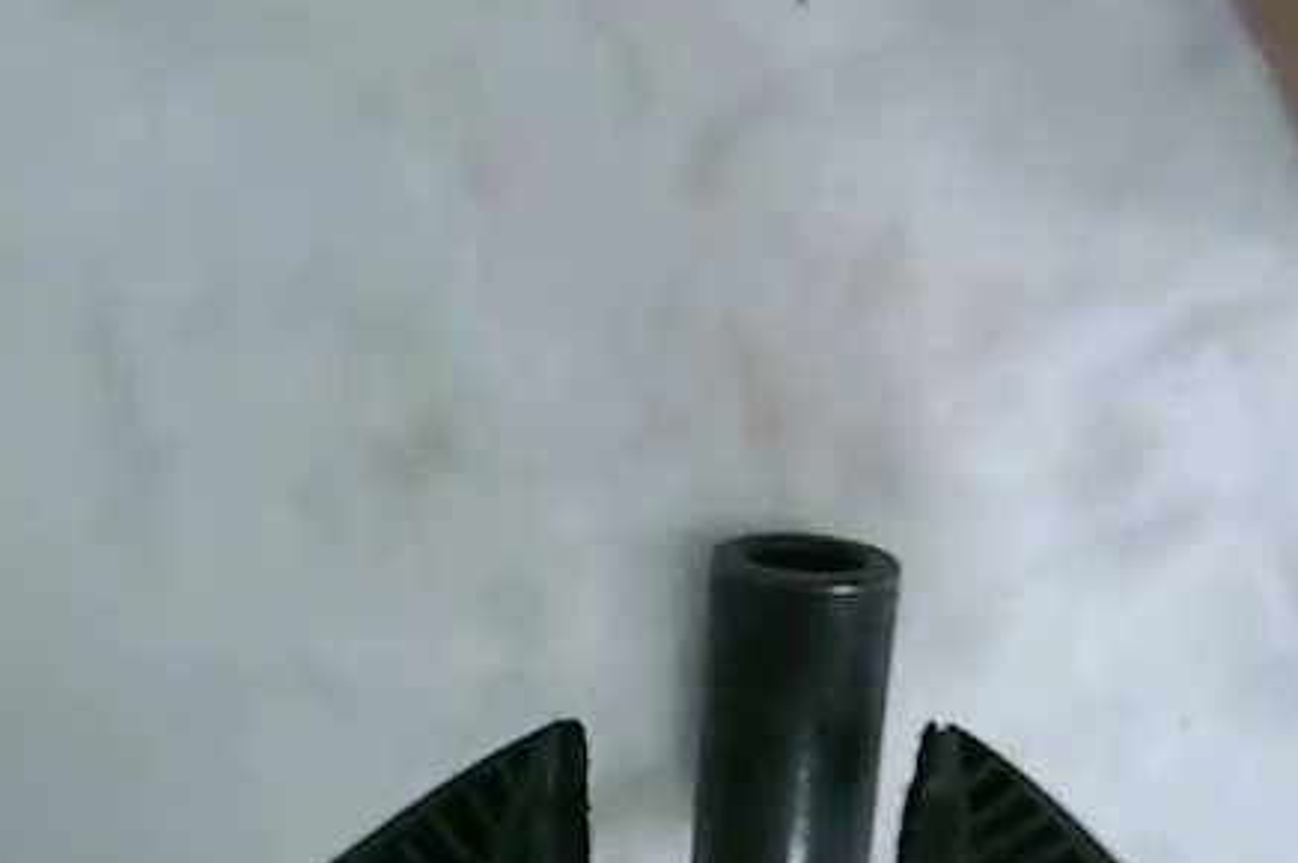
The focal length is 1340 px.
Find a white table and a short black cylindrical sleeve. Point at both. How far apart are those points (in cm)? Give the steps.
White table: at (141, 325), depth ≈ 12.6 cm
Short black cylindrical sleeve: at (799, 727), depth ≈ 12.0 cm
Gap across the image ≈ 7.1 cm
Depth gap = 12.6 − 12.0 = 0.6 cm
Total distance = √(gap across the image² + depth gap²) = √(7.1² + 0.6²) = 7.1 cm
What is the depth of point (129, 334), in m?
0.126
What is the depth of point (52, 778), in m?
0.138
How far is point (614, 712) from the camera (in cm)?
13.8
